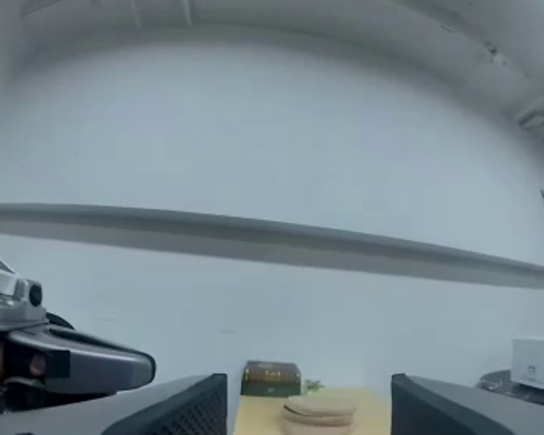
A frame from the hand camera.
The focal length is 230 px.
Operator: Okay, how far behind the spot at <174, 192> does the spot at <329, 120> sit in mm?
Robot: 227mm
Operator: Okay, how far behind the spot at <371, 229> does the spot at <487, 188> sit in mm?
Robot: 207mm
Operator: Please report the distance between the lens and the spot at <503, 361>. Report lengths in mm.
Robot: 928mm
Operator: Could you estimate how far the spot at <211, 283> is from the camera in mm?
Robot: 1054mm
